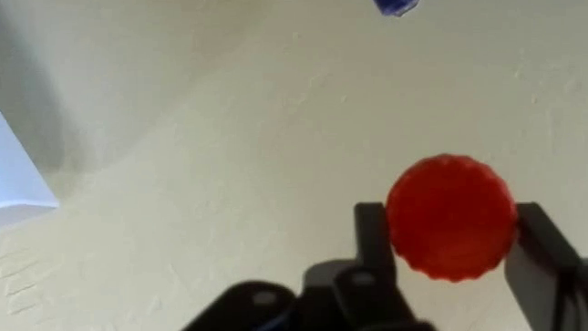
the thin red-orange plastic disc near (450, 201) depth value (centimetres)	15.3
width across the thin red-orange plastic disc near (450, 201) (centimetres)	2.9
